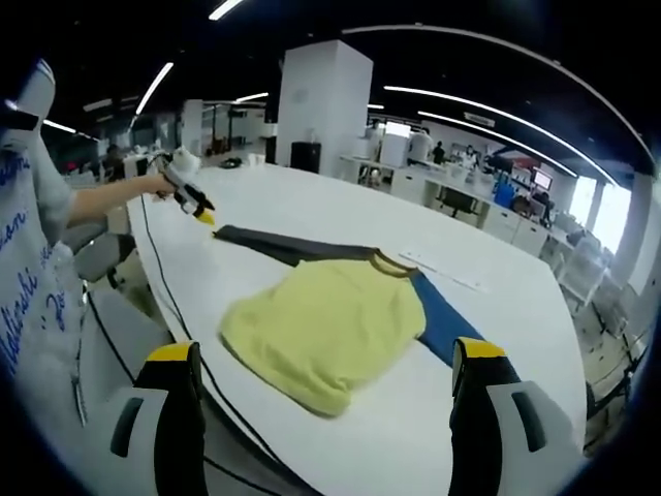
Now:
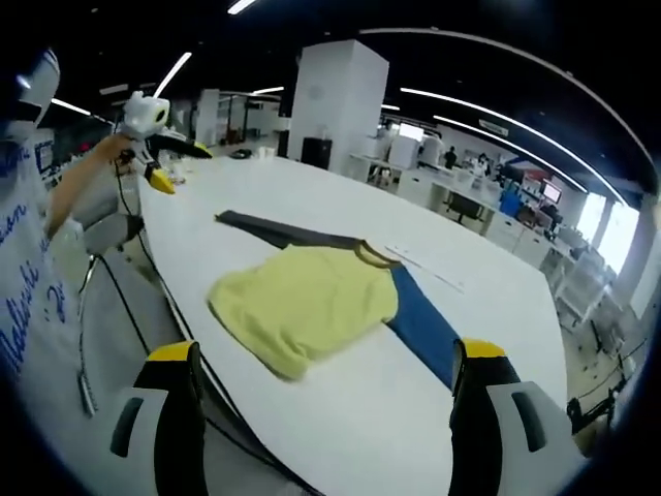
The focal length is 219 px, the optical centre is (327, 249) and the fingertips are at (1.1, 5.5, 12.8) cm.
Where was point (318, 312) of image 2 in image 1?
[348, 337]
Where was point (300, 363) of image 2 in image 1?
[340, 398]
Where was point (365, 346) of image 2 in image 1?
[401, 367]
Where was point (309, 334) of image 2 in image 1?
[344, 363]
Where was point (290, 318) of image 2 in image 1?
[318, 347]
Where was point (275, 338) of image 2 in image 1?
[308, 374]
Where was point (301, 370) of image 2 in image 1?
[343, 405]
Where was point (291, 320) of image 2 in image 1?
[320, 349]
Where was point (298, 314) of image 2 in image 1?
[326, 341]
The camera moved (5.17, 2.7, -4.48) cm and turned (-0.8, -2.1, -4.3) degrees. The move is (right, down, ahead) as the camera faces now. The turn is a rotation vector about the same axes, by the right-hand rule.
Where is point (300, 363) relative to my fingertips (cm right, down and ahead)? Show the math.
Same point in image 1: (340, 398)
Lens distortion: too large to triangulate
Depth ≈ 27.9 cm
Right of the camera ≈ -3.8 cm
Down from the camera ≈ 16.2 cm
From the fingertips = (right, down, depth) - fingertips = (-3.8, 16.2, 27.9) - (1.1, 5.5, 12.8) = (-4.9, 10.7, 15.1) cm
Between the fingers? no
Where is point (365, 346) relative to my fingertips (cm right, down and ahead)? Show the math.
Same point in image 1: (401, 367)
Lens distortion: too large to triangulate
Depth ≈ 34.7 cm
Right of the camera ≈ 6.6 cm
Down from the camera ≈ 16.8 cm
From the fingertips = (right, down, depth) - fingertips = (6.6, 16.8, 34.7) - (1.1, 5.5, 12.8) = (5.5, 11.3, 21.9) cm
Between the fingers? no
